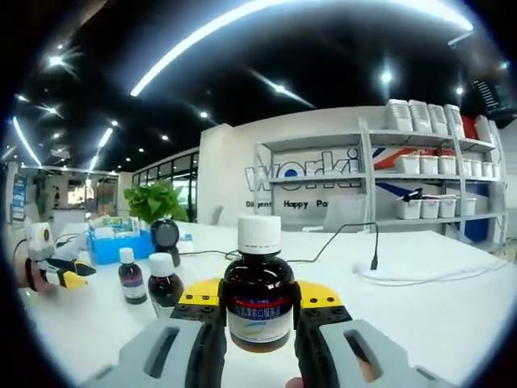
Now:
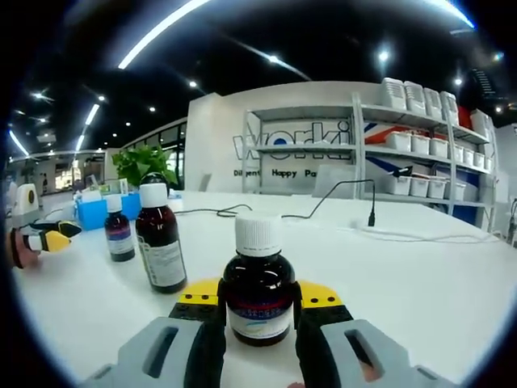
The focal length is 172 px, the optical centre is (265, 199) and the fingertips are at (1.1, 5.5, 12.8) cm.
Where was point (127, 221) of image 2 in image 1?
[139, 270]
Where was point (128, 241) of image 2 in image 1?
[141, 288]
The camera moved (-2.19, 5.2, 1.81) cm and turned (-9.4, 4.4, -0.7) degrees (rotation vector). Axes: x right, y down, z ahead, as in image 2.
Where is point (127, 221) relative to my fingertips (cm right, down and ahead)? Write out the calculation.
In image 1: (139, 270)
Lens distortion: too large to triangulate
Estimated depth: about 20.3 cm
Right of the camera: about -21.7 cm
Down from the camera: about 3.4 cm
From the fingertips = (right, down, depth) - fingertips = (-21.7, 3.4, 20.3) - (1.1, 5.5, 12.8) = (-22.8, -2.1, 7.5) cm
Is that point where the fingertips would close? no
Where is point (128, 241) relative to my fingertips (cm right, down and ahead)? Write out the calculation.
In image 1: (141, 288)
Lens distortion: too large to triangulate
Estimated depth: about 19.9 cm
Right of the camera: about -21.4 cm
Down from the camera: about 6.6 cm
From the fingertips = (right, down, depth) - fingertips = (-21.4, 6.6, 19.9) - (1.1, 5.5, 12.8) = (-22.5, 1.1, 7.1) cm
Is that point where the fingertips would close? no
